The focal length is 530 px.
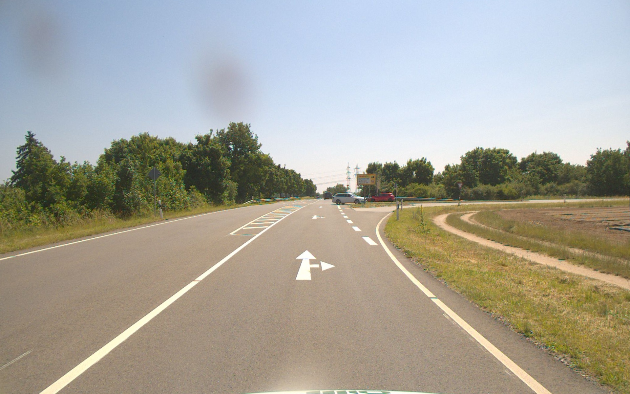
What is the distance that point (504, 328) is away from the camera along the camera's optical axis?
6.15 metres

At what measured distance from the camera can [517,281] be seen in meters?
9.76

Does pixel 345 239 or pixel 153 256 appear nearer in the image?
pixel 153 256

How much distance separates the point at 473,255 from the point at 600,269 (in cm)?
342

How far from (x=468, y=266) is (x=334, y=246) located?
4.55m

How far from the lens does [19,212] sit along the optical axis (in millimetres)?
24156

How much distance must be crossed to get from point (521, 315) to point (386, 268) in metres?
4.12

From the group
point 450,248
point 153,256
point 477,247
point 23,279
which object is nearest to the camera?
point 23,279

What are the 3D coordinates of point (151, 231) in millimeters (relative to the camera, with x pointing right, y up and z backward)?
(-6574, -1394, -20694)

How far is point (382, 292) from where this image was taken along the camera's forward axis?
329 inches

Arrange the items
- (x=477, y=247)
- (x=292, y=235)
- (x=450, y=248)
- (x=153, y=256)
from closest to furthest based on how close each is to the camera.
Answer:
(x=153, y=256)
(x=450, y=248)
(x=477, y=247)
(x=292, y=235)

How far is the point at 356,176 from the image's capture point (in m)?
63.0

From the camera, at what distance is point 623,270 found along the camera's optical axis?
10.9m

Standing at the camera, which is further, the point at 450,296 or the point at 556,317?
the point at 450,296

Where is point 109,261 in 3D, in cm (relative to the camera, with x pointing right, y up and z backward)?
(-454, -139, -1142)

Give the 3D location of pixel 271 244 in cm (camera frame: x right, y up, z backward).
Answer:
(-145, -143, -1580)

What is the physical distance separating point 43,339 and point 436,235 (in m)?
16.8

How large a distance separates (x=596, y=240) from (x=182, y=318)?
13.8 metres

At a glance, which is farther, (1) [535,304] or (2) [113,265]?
(2) [113,265]

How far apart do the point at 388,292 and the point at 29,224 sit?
61.9 feet

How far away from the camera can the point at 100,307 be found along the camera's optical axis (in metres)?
7.01

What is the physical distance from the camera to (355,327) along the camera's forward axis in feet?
20.0

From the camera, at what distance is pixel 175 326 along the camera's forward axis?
6046mm
